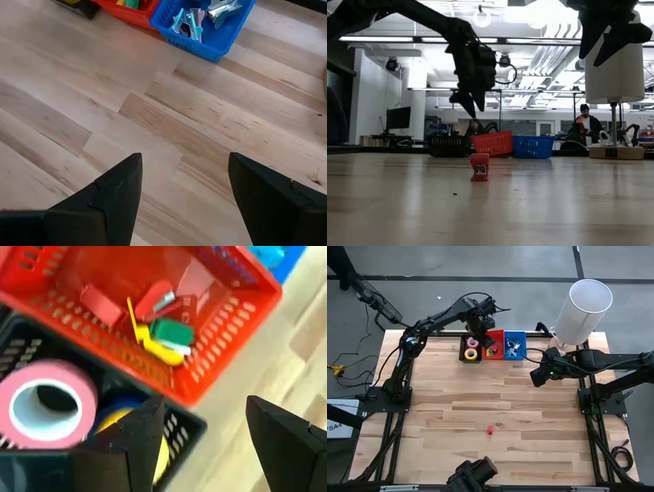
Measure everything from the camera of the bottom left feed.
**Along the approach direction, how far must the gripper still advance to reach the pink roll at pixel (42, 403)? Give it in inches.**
Something like 2.8 inches.

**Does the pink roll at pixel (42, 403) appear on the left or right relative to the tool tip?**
Left, no doubt.

